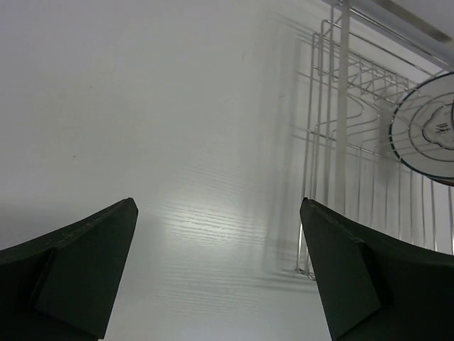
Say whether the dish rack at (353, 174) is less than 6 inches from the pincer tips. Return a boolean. False
